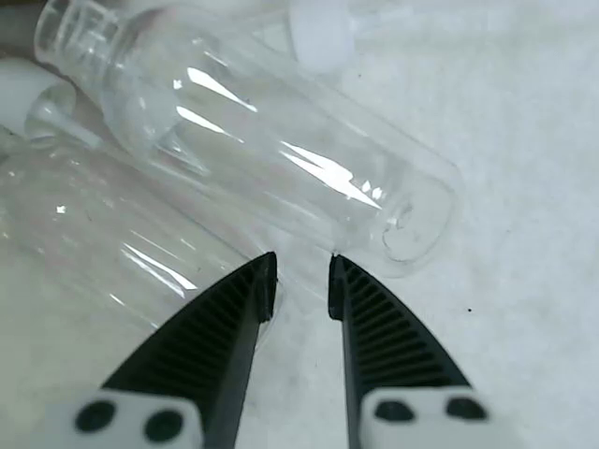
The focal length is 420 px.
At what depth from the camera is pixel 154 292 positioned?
172 millimetres

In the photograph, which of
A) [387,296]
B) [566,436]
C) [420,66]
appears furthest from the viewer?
[566,436]

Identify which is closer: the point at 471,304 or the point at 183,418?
the point at 183,418

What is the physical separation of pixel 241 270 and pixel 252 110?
0.195 ft

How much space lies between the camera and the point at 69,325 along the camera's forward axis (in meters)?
0.18

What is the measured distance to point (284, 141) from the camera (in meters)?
0.16

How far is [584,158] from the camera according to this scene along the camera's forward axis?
0.15 meters

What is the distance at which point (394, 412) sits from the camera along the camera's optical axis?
2.84 inches

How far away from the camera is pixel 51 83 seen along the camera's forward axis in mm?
132

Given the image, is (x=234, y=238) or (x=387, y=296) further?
(x=234, y=238)

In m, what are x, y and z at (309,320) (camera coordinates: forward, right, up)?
(0.174, 0.000, -0.039)

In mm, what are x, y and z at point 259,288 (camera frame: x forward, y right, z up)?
(127, -15, -19)

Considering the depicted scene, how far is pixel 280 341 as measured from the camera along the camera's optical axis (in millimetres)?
177

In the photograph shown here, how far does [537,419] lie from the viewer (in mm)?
184

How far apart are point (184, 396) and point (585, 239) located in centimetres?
15.7

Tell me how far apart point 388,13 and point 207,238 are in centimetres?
10.5

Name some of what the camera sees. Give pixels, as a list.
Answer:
- clear bottle (282, 140)

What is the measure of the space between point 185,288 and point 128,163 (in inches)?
2.12
